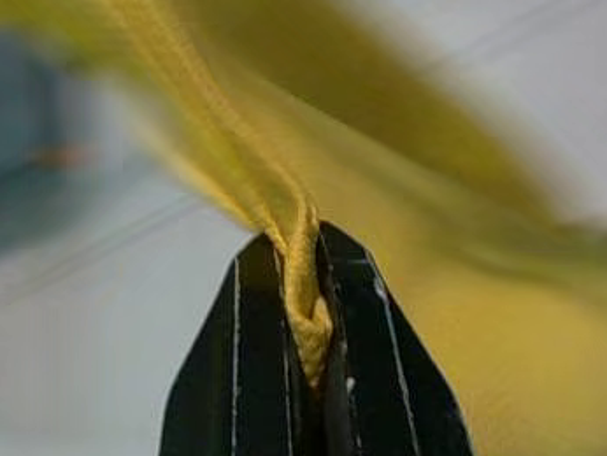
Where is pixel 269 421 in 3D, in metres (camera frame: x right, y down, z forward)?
(-0.004, 0.019, 0.073)

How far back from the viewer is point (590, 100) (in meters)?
0.878

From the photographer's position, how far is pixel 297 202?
0.311 ft

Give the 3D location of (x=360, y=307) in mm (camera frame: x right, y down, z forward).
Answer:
(6, 9, 83)

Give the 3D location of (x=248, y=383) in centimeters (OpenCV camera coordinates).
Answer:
(-0.6, 1.6, 7.6)

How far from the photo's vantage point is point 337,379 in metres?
0.078

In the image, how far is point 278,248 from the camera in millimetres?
93

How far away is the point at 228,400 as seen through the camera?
74 millimetres

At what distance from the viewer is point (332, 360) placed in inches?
3.18

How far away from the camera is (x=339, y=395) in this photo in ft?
0.252

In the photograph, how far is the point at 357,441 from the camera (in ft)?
0.232

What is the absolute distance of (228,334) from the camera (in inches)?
3.18
